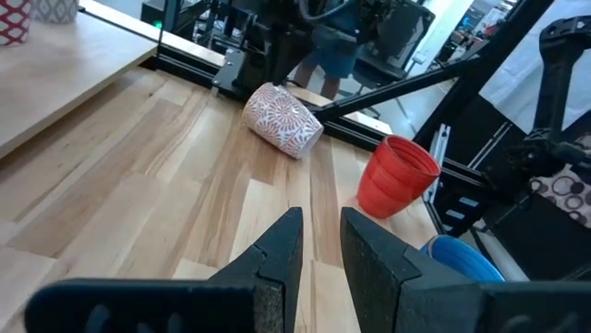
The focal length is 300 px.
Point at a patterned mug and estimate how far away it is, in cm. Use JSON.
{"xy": [278, 117], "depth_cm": 44.7}
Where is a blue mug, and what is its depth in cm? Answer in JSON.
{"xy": [446, 249], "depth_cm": 29.5}
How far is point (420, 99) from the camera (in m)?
4.48
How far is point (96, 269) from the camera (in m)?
0.24
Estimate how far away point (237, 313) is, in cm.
3.6
